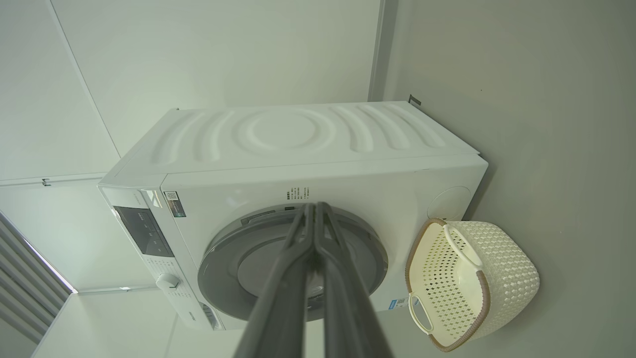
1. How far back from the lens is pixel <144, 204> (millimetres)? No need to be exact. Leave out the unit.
449
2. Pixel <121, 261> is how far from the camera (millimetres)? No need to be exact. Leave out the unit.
1348
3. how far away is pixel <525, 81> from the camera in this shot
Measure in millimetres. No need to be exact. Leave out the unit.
452
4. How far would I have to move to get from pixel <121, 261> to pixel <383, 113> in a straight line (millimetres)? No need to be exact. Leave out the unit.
1577
